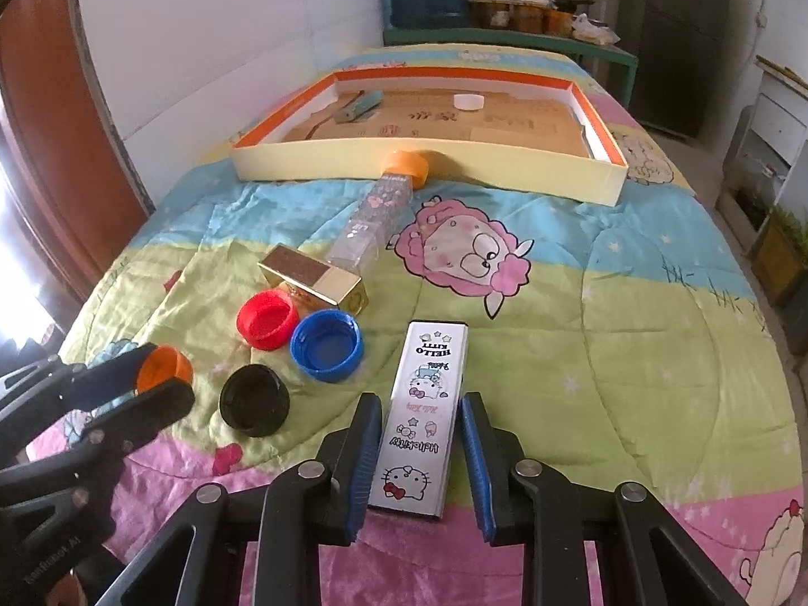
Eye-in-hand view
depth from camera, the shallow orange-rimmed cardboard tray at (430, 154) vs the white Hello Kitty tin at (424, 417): farther
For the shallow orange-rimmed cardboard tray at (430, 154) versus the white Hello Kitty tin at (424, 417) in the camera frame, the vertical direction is up.
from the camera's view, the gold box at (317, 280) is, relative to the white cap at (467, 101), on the left.
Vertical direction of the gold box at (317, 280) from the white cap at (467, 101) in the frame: down
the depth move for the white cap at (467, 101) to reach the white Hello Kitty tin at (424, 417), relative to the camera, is closer
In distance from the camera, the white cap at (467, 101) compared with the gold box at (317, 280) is farther.
